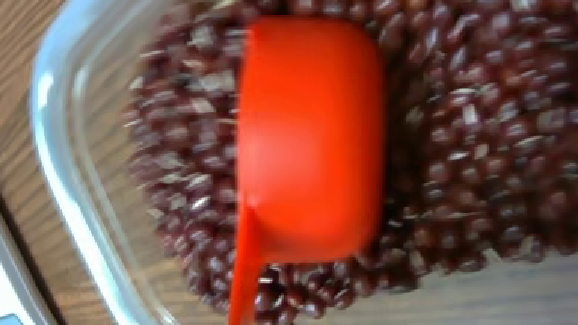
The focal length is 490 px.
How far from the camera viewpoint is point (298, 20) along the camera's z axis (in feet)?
0.377

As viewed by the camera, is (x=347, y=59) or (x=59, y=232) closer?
(x=347, y=59)

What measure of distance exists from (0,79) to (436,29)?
0.808 feet

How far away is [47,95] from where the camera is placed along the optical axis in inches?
5.13

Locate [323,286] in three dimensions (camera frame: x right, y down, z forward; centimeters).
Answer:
(0.9, 3.4, 13.4)

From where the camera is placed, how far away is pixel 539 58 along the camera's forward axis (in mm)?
104

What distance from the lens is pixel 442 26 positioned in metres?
0.110

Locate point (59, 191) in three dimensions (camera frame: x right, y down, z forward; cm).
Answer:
(-6.7, 0.8, 13.8)

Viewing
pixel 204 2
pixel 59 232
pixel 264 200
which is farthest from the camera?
pixel 59 232

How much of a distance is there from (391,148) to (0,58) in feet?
0.770

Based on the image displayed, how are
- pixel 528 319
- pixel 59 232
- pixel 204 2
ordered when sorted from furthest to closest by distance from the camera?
pixel 59 232, pixel 528 319, pixel 204 2

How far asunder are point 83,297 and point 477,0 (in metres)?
0.268

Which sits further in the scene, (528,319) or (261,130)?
(528,319)

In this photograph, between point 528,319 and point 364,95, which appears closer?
point 364,95

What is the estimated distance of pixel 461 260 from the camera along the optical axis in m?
0.123

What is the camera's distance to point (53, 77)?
128 mm

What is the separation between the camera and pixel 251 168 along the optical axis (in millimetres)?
101

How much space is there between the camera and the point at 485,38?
0.107 m

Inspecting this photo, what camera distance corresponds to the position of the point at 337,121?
0.332ft

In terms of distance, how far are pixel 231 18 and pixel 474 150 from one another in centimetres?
6.7

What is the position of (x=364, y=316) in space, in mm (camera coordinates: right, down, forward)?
(29, 60, 189)

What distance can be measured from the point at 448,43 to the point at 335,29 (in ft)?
0.081

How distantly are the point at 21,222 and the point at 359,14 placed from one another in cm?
26.7
